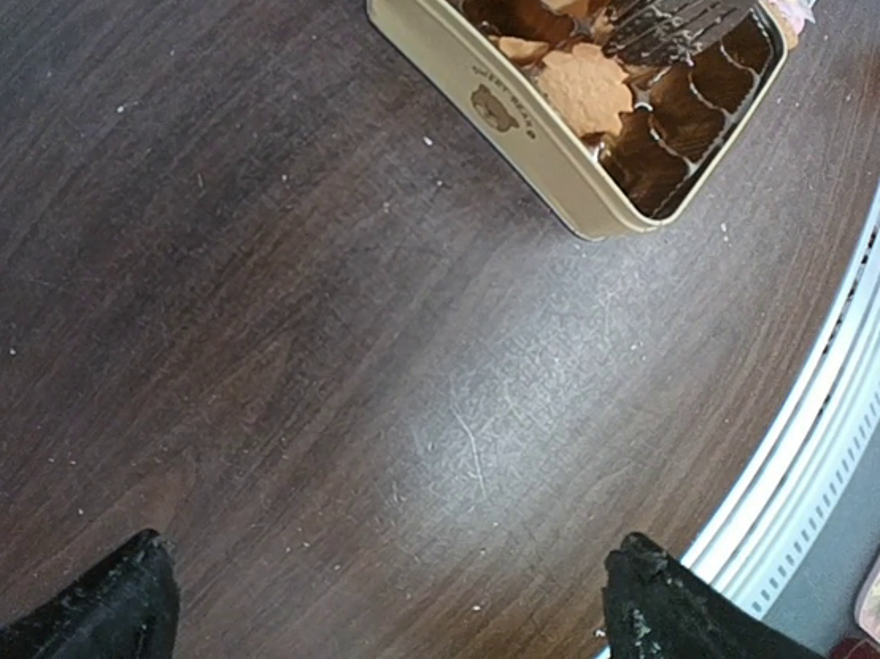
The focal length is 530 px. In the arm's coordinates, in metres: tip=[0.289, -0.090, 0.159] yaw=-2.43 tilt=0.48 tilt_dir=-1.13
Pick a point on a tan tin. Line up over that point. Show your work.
Tan tin: at (490, 88)
Spot straight below the gripper: (345, 421)
Offset right in the image ≈ 0.060 m
Offset up in the image ≈ 0.150 m
Image right, in the arm's axes = (cos(yaw), sin(yaw)) = (cos(-2.43), sin(-2.43)) = (-0.757, -0.653)
Image up, in the arm's axes = (-sin(yaw), cos(yaw)) = (0.653, -0.757)
Move = offset right × image right + offset up × image up = 0.060 × (-0.757, -0.653) + 0.150 × (0.653, -0.757) = (0.053, -0.153) m
Goal = tip + move = (0.289, -0.090) + (0.053, -0.153) = (0.342, -0.243) m
Distance to move = √(0.053² + (-0.153)²) = 0.162 m
Already lined up (within 0.02 m)? 0.162 ≥ 0.02, so no
